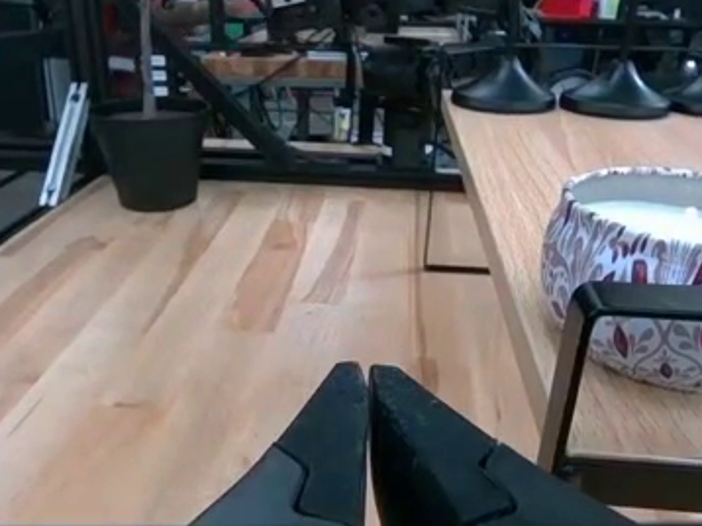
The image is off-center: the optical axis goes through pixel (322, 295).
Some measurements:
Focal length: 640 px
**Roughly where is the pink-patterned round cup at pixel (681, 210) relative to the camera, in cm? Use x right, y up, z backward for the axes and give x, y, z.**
(9.0, 2.0, -15.9)

